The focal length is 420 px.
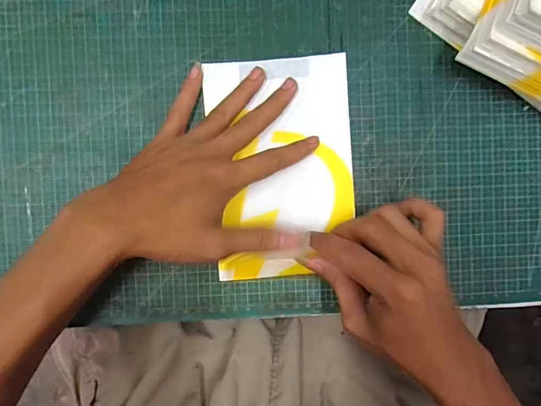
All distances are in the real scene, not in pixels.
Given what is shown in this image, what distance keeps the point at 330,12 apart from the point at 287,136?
106 mm

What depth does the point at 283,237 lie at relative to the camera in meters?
0.286

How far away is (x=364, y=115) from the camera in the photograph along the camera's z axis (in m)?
0.350

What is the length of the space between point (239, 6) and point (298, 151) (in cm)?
12.6

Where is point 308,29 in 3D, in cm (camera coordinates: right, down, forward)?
(3.0, -13.9, 34.6)

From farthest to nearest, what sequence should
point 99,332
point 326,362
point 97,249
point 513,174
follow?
point 326,362
point 99,332
point 513,174
point 97,249

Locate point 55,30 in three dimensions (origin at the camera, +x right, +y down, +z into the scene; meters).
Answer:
(-0.167, -0.133, 0.326)

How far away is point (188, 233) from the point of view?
264 millimetres

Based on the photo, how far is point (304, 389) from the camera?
441 mm

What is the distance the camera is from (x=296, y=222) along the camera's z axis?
341 millimetres

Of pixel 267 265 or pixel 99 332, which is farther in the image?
pixel 99 332

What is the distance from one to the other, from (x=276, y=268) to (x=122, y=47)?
21.1 centimetres

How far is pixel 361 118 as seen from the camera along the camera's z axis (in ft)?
1.149

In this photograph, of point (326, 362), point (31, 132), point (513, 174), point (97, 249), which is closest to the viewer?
point (97, 249)

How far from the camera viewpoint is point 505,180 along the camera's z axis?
0.362 meters

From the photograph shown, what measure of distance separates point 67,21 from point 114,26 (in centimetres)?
3.5

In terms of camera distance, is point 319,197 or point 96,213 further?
point 319,197

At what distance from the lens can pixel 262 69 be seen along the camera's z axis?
0.336 m

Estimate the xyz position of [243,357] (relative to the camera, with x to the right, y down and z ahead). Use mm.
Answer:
(-29, 163, 435)

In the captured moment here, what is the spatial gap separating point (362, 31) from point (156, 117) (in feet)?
0.590

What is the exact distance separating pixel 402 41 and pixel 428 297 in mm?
211

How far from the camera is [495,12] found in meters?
0.305

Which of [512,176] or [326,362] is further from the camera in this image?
[326,362]
